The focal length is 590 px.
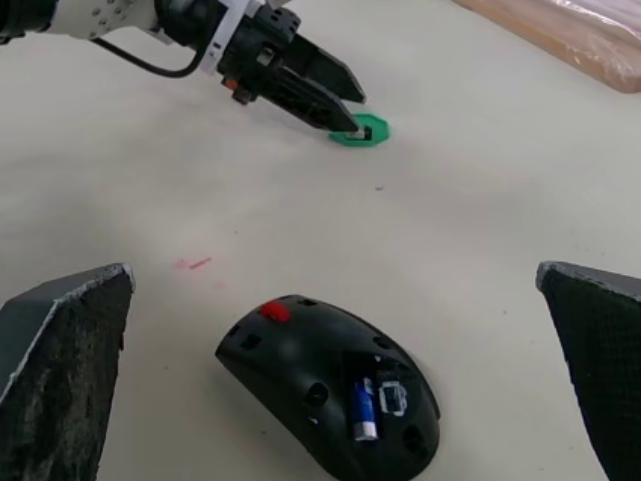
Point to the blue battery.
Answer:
(366,409)

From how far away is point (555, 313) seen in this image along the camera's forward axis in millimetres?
102

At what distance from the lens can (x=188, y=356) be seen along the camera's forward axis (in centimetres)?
28.3

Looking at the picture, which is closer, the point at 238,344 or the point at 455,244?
the point at 238,344

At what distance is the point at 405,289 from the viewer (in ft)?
1.052

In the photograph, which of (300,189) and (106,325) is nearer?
(106,325)

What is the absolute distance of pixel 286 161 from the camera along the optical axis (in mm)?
425

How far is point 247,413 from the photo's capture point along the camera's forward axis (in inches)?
10.17

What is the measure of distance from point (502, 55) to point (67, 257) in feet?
1.488

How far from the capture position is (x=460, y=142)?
446mm

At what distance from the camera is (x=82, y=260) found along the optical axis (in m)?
0.339

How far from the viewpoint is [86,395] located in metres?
0.077

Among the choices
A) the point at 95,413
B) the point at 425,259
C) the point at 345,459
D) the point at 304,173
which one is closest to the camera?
the point at 95,413

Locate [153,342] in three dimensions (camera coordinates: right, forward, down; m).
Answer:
(-0.084, 0.290, 0.051)

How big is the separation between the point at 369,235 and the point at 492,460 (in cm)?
15.3

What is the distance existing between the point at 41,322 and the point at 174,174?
358mm

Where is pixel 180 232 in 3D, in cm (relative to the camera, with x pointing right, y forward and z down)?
(-8.7, 36.0, -0.5)

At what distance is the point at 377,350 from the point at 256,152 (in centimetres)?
22.5
